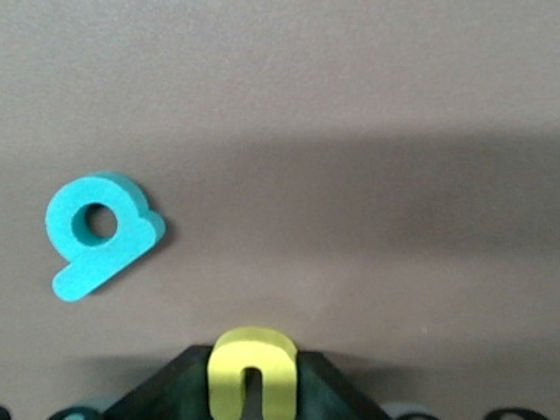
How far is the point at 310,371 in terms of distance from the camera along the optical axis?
5.51 inches

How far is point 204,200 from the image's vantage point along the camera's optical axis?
142 mm

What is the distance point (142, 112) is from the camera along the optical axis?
13.8 cm

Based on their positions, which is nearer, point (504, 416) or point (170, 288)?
point (504, 416)

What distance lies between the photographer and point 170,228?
0.145 meters

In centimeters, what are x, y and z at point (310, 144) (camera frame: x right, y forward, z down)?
(0.7, 13.6, -1.6)

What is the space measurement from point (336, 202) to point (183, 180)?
0.039m

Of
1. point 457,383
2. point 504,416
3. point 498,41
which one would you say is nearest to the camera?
point 504,416

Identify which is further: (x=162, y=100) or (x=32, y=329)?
(x=32, y=329)

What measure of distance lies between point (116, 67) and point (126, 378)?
0.275 ft

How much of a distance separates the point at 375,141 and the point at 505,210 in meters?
0.036

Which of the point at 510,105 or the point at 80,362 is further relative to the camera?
the point at 80,362

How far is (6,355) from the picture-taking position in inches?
6.28

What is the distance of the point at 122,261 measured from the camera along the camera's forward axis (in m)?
0.139

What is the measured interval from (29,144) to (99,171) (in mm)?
19

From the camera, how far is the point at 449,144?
133mm

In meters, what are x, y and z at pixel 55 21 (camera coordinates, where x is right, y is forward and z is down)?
(-0.054, 0.133, -0.046)

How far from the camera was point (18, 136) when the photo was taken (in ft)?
0.466

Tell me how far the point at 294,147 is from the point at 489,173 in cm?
4.8

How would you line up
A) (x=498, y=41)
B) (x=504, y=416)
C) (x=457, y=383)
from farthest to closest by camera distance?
(x=457, y=383)
(x=498, y=41)
(x=504, y=416)

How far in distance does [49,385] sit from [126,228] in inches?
2.26

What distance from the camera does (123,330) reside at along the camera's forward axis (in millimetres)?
154

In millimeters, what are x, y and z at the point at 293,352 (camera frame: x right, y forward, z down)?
(3, 145, 36)
